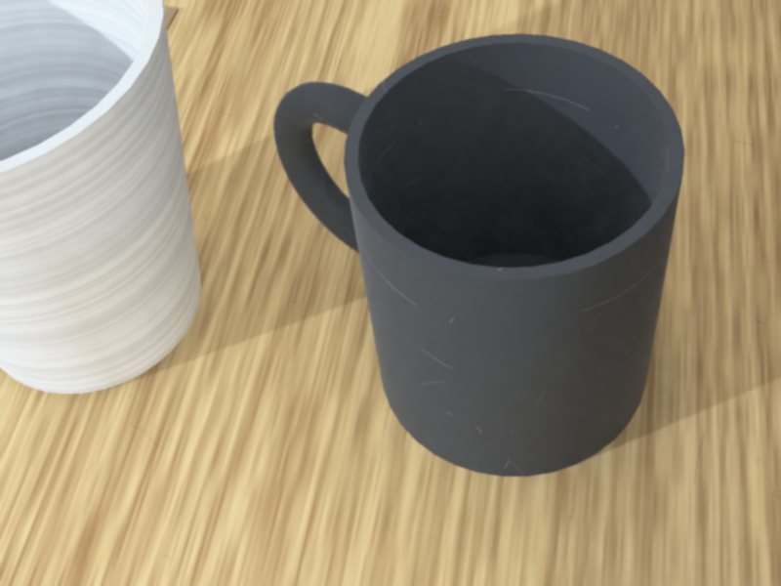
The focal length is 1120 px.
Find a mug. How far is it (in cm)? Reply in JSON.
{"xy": [502, 196], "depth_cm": 29.2}
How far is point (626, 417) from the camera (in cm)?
27.5
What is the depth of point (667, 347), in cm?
29.3
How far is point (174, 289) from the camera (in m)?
0.29
